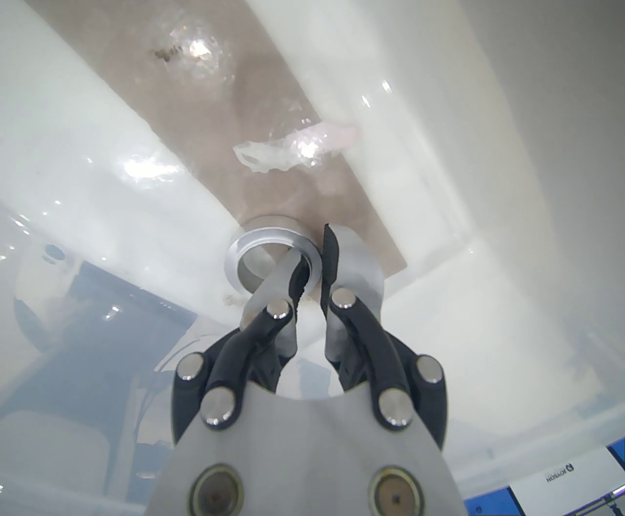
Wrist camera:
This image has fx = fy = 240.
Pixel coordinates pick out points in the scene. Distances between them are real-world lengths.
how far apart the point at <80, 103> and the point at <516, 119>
It's about 18.3 centimetres.
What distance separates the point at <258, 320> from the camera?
The depth is 8.0 centimetres.
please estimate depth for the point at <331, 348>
Maybe 8.9 centimetres.
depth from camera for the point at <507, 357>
The depth is 22.3 centimetres.
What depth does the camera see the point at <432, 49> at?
Somewhere near 8.3 centimetres.
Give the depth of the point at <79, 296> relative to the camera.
The point at <79, 296> sits about 13.2 centimetres away.
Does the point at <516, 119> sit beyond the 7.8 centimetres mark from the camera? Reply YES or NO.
YES
